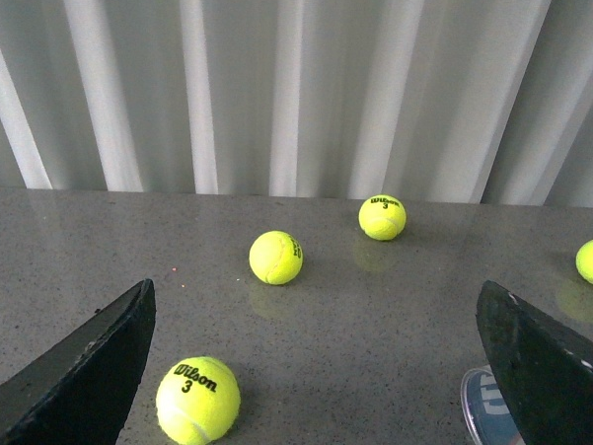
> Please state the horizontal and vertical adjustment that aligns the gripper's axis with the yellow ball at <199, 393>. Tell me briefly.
Shift 2.7 inches to the left and 8.0 inches down.
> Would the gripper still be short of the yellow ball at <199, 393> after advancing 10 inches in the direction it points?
no
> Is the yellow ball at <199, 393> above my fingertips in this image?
No.
